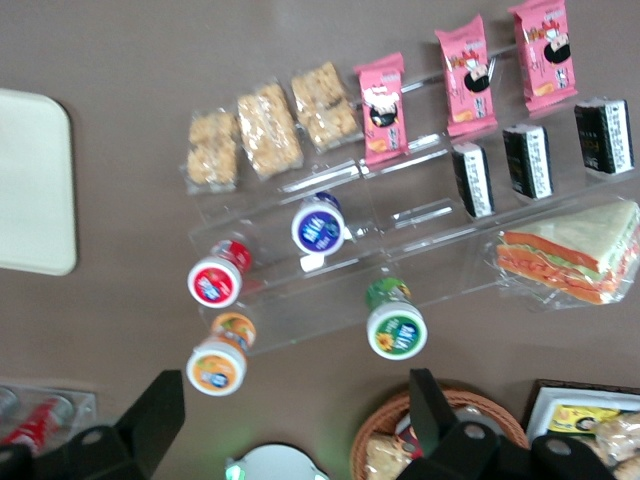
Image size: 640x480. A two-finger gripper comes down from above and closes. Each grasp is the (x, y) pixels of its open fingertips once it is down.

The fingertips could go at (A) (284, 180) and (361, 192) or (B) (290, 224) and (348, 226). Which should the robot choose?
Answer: B

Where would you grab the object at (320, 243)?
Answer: [[285, 217], [353, 228]]

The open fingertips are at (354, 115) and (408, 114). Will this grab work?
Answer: Yes

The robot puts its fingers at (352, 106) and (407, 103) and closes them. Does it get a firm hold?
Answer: Yes

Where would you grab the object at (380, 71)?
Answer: [[354, 119], [407, 111]]

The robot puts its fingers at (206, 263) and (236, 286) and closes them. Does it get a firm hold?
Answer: No

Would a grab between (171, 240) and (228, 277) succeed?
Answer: No

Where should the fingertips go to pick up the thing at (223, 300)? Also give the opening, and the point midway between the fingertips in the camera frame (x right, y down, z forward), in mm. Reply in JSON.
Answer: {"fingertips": [[192, 255], [249, 294]], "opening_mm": 79, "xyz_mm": [-119, 40, 447]}

